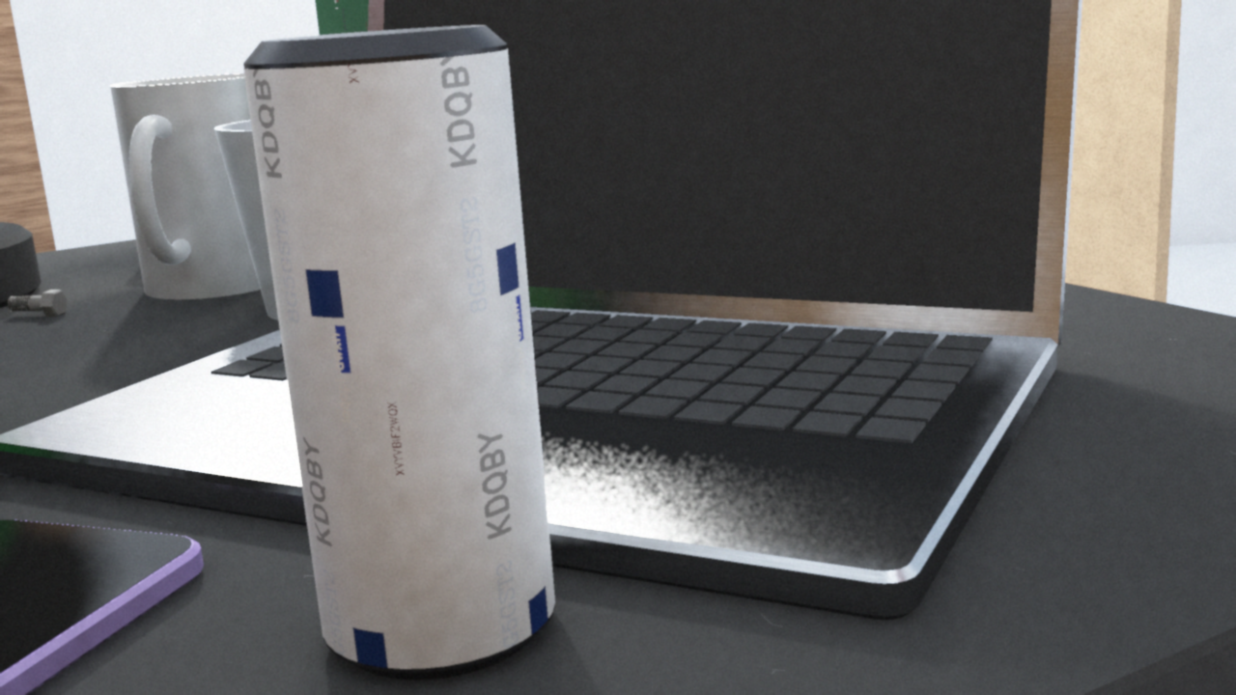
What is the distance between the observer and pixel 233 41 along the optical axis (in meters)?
3.855

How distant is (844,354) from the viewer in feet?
1.457

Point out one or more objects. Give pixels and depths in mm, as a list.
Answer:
- bolt (42,303): 642 mm
- laptop (721,292): 506 mm

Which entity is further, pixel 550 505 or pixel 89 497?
pixel 89 497

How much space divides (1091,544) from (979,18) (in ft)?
0.712

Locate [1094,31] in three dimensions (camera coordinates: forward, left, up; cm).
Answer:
(237.1, -88.1, 58.5)

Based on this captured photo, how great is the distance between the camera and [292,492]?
0.358 meters

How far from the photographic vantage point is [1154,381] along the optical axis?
0.435m

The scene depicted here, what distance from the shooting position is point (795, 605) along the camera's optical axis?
0.968 feet

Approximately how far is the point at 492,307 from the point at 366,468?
1.62 inches

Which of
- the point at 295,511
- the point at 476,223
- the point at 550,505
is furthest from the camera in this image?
the point at 295,511

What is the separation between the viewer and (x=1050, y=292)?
45.0cm

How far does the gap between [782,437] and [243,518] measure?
0.515 feet

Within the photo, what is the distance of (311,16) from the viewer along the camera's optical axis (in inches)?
150.32

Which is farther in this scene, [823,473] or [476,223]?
[823,473]

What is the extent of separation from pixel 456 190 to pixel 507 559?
0.079 meters

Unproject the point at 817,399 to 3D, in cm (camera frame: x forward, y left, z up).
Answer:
(40.2, -6.3, -1.6)

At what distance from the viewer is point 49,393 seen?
0.510 m
